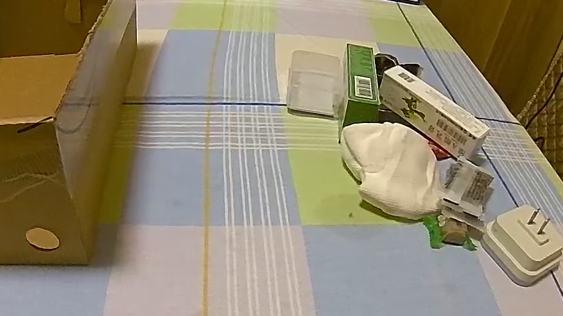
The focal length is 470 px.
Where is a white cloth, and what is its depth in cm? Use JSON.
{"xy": [392, 162], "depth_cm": 39.1}
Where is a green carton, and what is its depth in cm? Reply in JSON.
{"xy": [361, 100], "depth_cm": 42.3}
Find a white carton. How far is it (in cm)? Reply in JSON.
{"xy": [437, 117], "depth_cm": 46.1}
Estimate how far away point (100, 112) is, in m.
0.343
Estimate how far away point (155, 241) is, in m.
0.343
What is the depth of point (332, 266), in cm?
35.3
